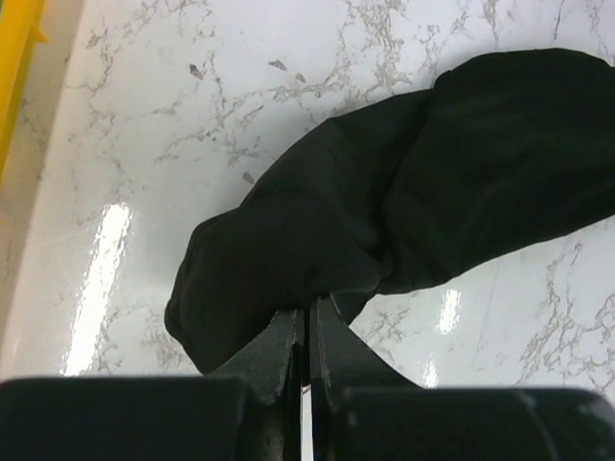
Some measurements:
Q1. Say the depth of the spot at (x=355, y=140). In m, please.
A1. 0.343 meters

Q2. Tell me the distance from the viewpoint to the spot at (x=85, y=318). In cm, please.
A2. 31.4 centimeters

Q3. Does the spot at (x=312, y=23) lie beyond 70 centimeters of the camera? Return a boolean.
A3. false

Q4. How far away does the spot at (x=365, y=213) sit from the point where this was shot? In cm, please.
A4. 34.3 centimeters

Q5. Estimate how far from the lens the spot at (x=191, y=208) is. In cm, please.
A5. 33.3 centimeters

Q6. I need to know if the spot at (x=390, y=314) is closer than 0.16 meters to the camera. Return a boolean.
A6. false

